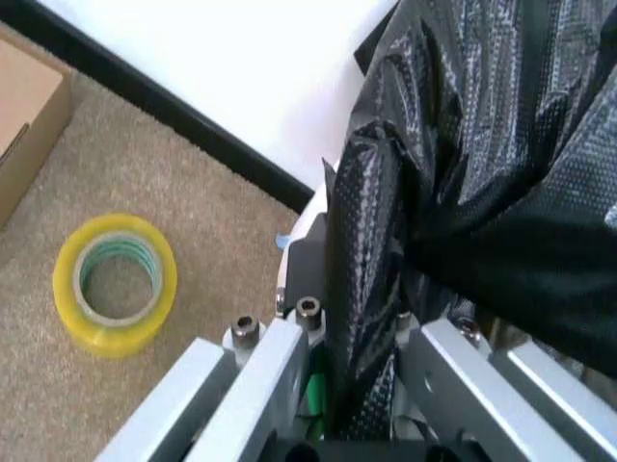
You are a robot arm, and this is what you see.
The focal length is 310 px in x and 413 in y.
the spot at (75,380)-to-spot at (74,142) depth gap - 0.08 metres
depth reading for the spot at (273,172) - 0.51 metres
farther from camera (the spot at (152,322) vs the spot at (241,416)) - the spot at (152,322)
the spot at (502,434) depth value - 0.06 metres
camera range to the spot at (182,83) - 0.45 metres
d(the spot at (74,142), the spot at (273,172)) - 0.27 metres
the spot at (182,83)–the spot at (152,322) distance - 0.26 metres
